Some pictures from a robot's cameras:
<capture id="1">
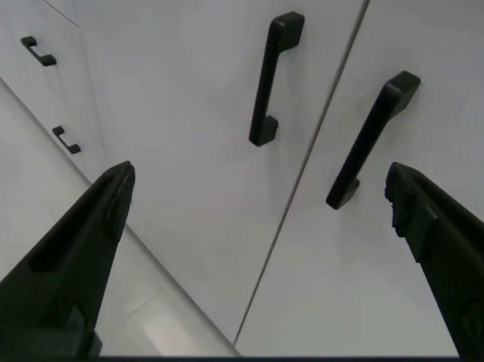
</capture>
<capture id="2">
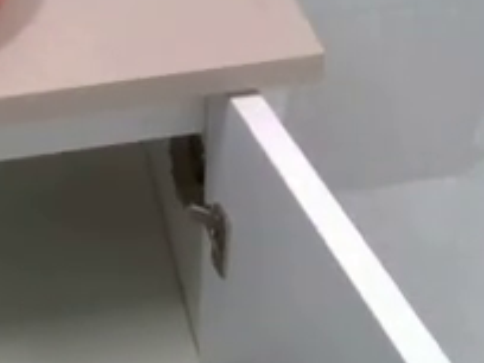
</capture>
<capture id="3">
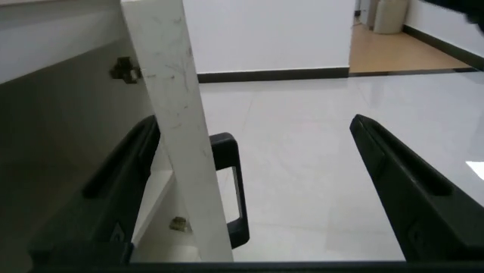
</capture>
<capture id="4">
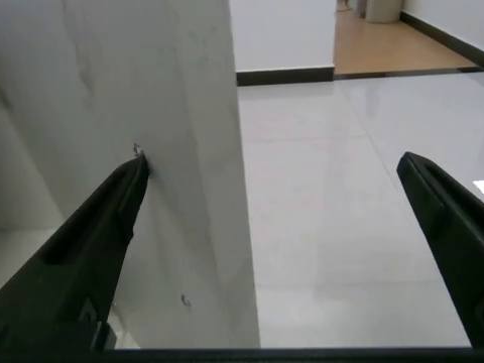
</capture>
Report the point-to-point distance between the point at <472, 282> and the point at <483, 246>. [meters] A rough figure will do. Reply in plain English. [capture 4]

Best guess: 0.01 m.

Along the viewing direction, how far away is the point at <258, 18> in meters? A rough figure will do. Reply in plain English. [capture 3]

I'd estimate 1.68 m.

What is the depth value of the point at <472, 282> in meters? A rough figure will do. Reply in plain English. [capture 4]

About 0.08 m.

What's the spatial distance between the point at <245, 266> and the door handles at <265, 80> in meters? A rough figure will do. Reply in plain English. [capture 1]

Close to 0.26 m.

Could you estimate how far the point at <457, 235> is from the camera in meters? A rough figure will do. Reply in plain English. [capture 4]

The camera is 0.09 m from the point at <457, 235>.

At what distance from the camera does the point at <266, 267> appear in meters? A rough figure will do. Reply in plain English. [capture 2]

Around 0.42 m.

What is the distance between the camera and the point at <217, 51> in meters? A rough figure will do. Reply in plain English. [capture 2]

Roughly 0.40 m.

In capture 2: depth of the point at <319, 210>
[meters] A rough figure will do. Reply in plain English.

The depth is 0.36 m.

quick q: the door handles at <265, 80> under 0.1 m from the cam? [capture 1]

No.

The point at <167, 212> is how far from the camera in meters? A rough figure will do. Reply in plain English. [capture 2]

Approximately 0.74 m.

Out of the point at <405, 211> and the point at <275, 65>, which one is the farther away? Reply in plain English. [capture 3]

The point at <275, 65> is the farther one.

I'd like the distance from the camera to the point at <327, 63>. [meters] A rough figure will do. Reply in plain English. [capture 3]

It's about 1.82 m away.

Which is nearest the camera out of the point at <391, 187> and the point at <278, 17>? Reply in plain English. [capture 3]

That's the point at <391, 187>.

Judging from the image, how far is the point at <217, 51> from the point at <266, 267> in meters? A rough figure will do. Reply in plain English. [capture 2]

Approximately 0.12 m.

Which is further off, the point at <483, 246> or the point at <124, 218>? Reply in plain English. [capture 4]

The point at <124, 218> is farther.

